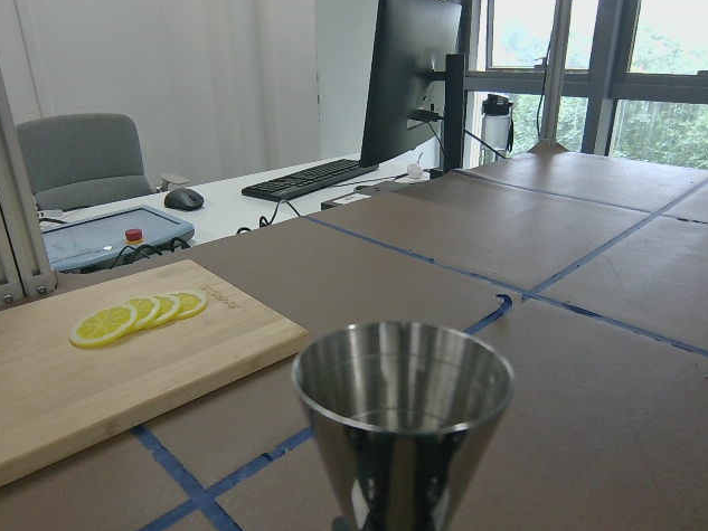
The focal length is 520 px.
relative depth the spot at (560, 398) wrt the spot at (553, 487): 8 centimeters
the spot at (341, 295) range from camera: 57 centimeters
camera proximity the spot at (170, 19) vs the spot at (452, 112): the spot at (452, 112)
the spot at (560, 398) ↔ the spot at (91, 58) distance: 251 centimeters
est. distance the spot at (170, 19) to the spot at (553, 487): 271 centimeters
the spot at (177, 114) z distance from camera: 263 centimeters
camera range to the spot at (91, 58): 229 centimeters
